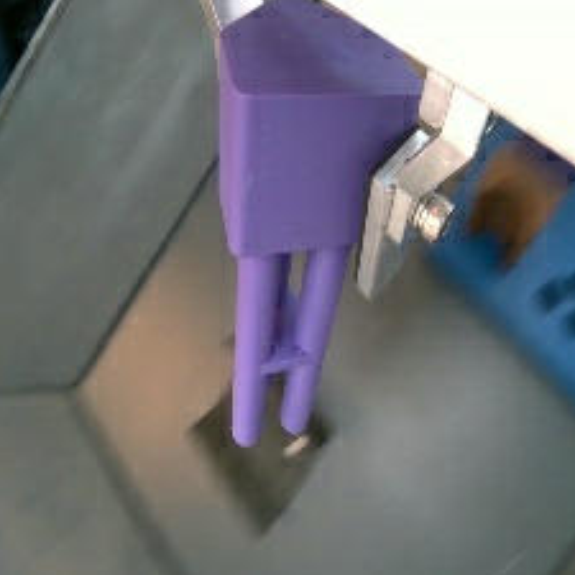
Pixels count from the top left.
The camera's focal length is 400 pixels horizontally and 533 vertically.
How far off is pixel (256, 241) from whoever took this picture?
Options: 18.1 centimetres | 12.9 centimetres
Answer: 12.9 centimetres
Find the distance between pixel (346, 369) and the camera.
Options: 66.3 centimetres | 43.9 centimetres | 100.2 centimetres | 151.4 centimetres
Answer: 43.9 centimetres
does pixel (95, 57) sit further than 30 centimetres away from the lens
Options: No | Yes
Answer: Yes
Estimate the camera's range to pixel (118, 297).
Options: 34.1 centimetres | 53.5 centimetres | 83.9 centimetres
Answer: 53.5 centimetres
